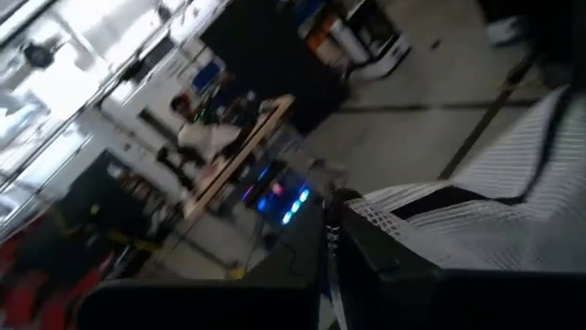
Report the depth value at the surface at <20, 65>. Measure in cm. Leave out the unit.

318.8

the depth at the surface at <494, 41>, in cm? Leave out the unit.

240.2

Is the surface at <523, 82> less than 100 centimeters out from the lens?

No

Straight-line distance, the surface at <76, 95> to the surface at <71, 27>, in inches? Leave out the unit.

29.8

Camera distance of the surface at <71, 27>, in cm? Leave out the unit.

329.9

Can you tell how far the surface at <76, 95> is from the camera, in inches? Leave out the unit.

133.7

